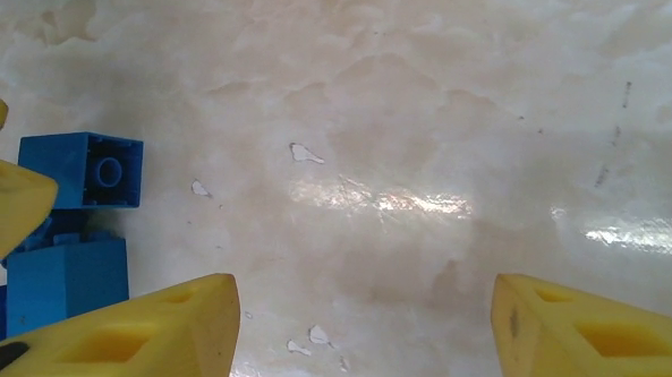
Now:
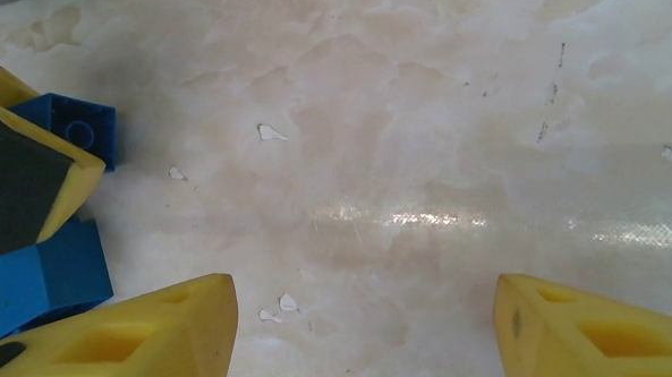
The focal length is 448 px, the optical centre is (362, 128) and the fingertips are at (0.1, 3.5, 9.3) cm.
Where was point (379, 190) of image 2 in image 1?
[422, 224]
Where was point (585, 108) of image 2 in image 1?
[649, 154]
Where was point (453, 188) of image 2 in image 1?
[504, 229]
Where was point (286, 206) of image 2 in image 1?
[319, 232]
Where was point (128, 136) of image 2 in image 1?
[147, 145]
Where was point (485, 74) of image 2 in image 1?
[542, 109]
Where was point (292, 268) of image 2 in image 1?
[325, 300]
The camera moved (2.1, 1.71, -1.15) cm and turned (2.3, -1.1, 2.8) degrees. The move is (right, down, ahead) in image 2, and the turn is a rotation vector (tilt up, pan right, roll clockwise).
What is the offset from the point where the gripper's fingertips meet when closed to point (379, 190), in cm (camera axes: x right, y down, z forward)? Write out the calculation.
Same point in image 1: (422, 224)
Lens distortion: small
With the camera's turn undone = (422, 224) rotated by (-2.3, 1.1, -2.8) degrees = (437, 240)
Disparity in x = 437 − 379 = 58 px
Pixels from centre = 437 − 362 = 75 px
Depth = (focal length × move right − pixels from centre × move ahead) ÷ disparity = (448 × 2.1 − 75 × (-1.15)) ÷ 58 = (940.8 − (-86.25)) ÷ 58 = 1027.05 ÷ 58 = 17.7 cm
Right of the camera = (x − centre x) × depth ÷ focal length = (379 − 362) × 17.7 ÷ 448 = 0.7 cm
Down from the camera = (y − centre y) × depth ÷ focal length = (190 − 128) × 17.7 ÷ 448 = 2.4 cm
From the fingertips = (right, down, depth) − fingertips = (0.7, 2.4, 17.7) − (0.1, 3.5, 9.3) = (0.6, -1.1, 8.4) cm
Between the fingers? no
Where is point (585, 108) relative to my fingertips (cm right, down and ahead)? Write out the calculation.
Same point in image 1: (649, 154)
Lens distortion: small
With the camera's turn undone = (649, 154) rotated by (-2.3, 1.1, -2.8) degrees = (663, 158)
Disparity in x = 663 − 585 = 78 px
Pixels from centre = 663 − 362 = 301 px
Depth = (focal length × move right − pixels from centre × move ahead) ÷ disparity = (448 × 2.1 − 301 × (-1.15)) ÷ 78 = (940.8 − (-346.15)) ÷ 78 = 1286.95 ÷ 78 = 16.5 cm
Right of the camera = (x − centre x) × depth ÷ focal length = (585 − 362) × 16.5 ÷ 448 = 8.2 cm
Down from the camera = (y − centre y) × depth ÷ focal length = (108 − 128) × 16.5 ÷ 448 = -0.7 cm
From the fingertips = (right, down, depth) − fingertips = (8.2, -0.7, 16.5) − (0.1, 3.5, 9.3) = (8.1, -4.2, 7.2) cm
Between the fingers? no
